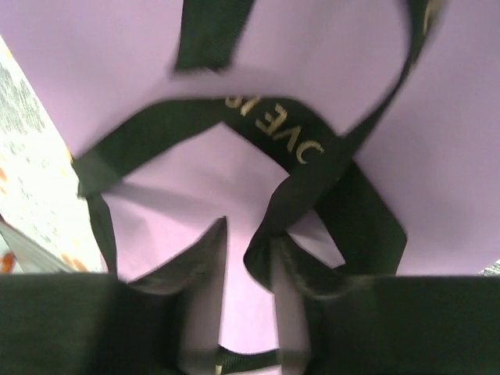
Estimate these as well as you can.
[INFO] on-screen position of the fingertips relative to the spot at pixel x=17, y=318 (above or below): above
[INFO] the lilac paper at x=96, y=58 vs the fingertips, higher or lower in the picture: higher
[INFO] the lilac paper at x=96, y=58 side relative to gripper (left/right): left
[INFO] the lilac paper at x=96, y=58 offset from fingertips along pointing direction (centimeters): 4.8
